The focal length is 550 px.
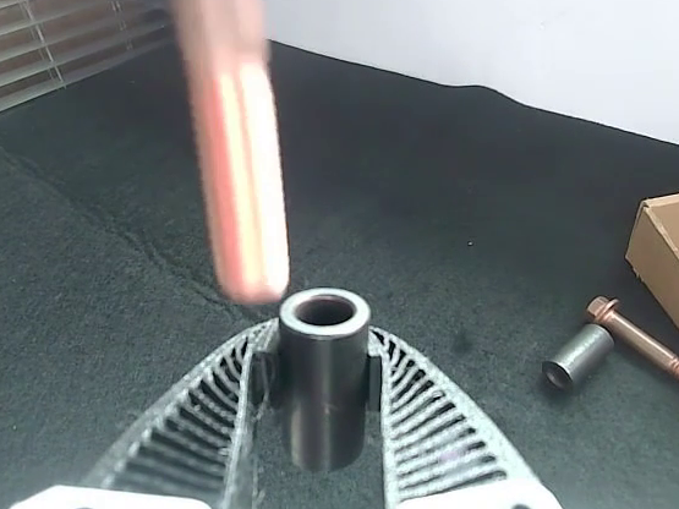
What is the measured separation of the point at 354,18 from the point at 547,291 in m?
0.339

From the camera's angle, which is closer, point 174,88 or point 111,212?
point 111,212

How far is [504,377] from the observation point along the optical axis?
0.281 meters

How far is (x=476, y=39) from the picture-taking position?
458 mm

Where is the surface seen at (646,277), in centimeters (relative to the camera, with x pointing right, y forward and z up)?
(16.9, 30.9, -1.2)

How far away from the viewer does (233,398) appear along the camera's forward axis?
0.105 m

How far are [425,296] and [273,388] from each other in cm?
21.3

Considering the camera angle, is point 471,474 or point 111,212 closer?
point 471,474

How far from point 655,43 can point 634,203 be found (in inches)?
4.42

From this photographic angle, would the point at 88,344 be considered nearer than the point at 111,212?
Yes

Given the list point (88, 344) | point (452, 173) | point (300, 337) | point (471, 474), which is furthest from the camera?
point (452, 173)

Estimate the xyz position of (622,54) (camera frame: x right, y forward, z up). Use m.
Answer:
(0.199, 0.393, 0.141)

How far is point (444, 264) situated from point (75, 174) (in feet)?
1.084

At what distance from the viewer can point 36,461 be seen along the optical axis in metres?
0.281

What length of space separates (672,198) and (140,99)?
19.07 inches

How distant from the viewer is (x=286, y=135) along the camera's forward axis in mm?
476

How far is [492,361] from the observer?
288 millimetres

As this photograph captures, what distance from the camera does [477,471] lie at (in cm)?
8.8

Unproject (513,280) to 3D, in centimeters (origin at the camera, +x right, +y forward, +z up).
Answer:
(10.1, 32.6, -1.5)

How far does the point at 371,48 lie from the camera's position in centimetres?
53.5

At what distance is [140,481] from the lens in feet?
0.275

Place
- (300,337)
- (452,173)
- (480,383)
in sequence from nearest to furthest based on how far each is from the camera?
(300,337)
(480,383)
(452,173)

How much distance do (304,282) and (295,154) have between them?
0.145m
